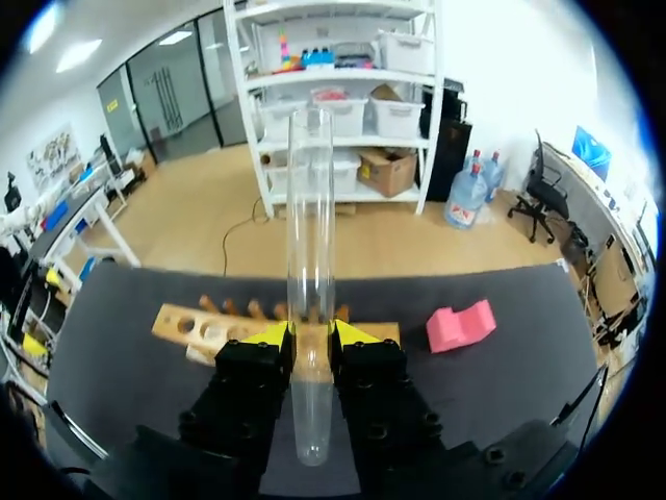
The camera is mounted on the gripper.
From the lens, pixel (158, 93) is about 2.19 metres away.
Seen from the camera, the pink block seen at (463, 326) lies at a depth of 0.22 metres.
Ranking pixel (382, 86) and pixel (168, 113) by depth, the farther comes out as pixel (168, 113).
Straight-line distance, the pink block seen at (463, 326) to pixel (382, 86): 1.46 metres.
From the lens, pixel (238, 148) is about 2.89 metres away.
